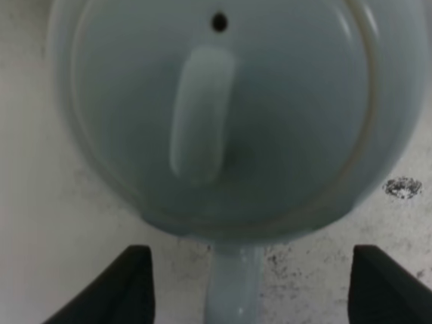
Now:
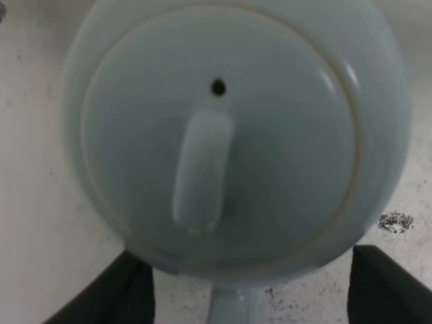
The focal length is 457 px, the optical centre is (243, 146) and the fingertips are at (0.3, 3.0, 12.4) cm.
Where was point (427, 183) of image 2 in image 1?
out of view
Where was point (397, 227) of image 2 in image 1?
[405, 193]
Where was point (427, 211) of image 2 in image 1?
out of view
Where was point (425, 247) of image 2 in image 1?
out of view
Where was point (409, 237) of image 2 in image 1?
[417, 203]
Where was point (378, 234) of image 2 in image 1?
[385, 200]
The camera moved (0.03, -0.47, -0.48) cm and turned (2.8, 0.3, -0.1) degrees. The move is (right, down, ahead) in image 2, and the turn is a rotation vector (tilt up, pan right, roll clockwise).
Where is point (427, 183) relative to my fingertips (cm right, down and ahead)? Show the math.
Same point in image 1: out of view, so can't triangulate
Depth by eye ≈ 15.1 cm
Right of the camera = (x − centre x) × depth ÷ focal length = (427 − 243) × 15.1 ÷ 457 = 6.1 cm
Down from the camera = (y − centre y) × depth ÷ focal length = (183 − 146) × 15.1 ÷ 457 = 1.2 cm
From the fingertips = (right, down, depth) − fingertips = (6.1, 1.2, 15.1) − (0.3, 3.0, 12.4) = (5.8, -1.8, 2.7) cm
Would closing now pinch that exact spot? no
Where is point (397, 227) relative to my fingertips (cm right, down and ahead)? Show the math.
Same point in image 1: (405, 193)
Lens distortion: small
Corrected for the turn = (405, 193) rotated by (-2.8, -0.3, 0.1) degrees = (403, 216)
Parallax in y = 216 − 227 = -11 px
Pixels from centre = 216 − 146 = 70 px
Depth = (focal length × move down − pixels from centre × move ahead) ÷ parallax = (457 × (-0.47) − 70 × (-0.48)) ÷ (-11) = (-214.79 − (-33.6)) ÷ (-11) = -181.19 ÷ (-11) = 16.5 cm
Right of the camera = (x − centre x) × depth ÷ focal length = (397 − 243) × 16.5 ÷ 457 = 5.6 cm
Down from the camera = (y − centre y) × depth ÷ focal length = (227 − 146) × 16.5 ÷ 457 = 2.9 cm
From the fingertips = (right, down, depth) − fingertips = (5.6, 2.9, 16.5) − (0.3, 3.0, 12.4) = (5.3, -0.1, 4.1) cm
Would closing now pinch that exact spot? no
